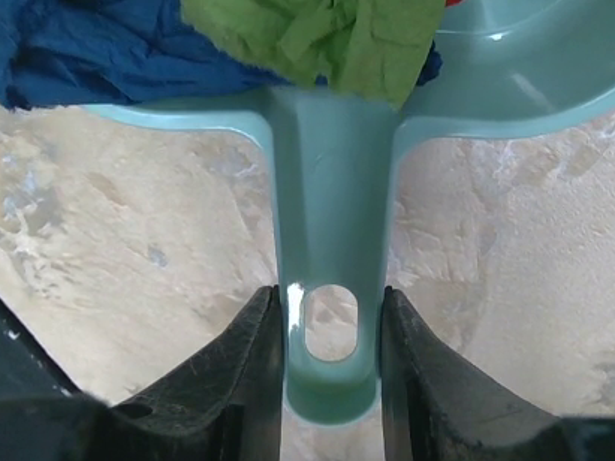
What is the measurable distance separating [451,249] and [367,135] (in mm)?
77

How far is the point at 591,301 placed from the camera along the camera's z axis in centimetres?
19.3

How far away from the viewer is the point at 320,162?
0.409 feet

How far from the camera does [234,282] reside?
20.7cm

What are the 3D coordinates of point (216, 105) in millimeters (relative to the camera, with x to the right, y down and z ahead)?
(-17, -24, 114)

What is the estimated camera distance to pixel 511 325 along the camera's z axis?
0.206 metres

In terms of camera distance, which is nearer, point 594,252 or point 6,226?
point 594,252

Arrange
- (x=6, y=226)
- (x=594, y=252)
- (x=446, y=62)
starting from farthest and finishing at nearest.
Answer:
1. (x=6, y=226)
2. (x=594, y=252)
3. (x=446, y=62)

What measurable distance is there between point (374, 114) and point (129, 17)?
0.160ft

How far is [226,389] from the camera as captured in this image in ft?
0.279

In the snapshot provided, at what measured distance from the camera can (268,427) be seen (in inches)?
3.89

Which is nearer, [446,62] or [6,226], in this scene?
[446,62]

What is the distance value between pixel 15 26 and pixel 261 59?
0.131ft

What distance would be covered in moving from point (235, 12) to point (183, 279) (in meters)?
0.131

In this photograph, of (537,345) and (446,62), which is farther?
(537,345)

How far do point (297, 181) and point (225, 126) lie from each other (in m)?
0.020

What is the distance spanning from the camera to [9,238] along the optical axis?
20.5 cm

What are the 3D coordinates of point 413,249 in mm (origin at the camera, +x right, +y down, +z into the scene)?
(34, 6, 186)

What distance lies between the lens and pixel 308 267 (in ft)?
0.448

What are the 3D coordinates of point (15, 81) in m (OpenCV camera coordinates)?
(-0.049, -0.025, 0.101)

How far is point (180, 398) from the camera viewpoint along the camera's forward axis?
8.1 cm

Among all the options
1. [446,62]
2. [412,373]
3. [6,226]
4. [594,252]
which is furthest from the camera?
[6,226]

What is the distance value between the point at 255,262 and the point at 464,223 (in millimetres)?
70
